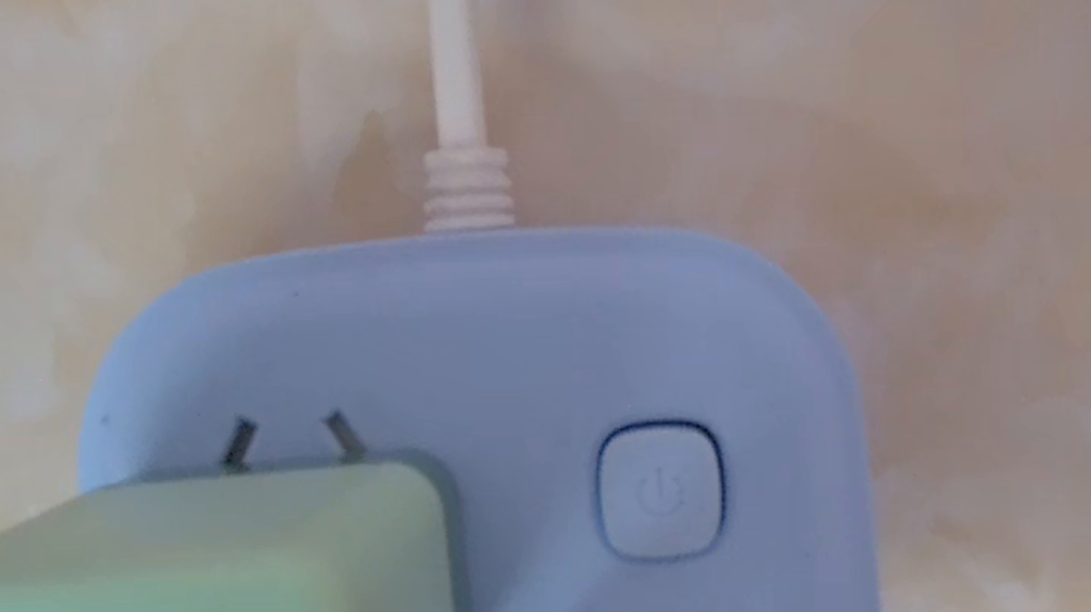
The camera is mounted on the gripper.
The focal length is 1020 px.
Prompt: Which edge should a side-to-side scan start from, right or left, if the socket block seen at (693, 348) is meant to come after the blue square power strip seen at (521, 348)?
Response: Left.

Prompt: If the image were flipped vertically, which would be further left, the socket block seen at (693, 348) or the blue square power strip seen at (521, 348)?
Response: The blue square power strip.

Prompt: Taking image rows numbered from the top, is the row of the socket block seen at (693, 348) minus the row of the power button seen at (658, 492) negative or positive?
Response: Negative.

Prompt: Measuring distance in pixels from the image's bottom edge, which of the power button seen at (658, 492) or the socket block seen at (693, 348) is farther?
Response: The socket block.

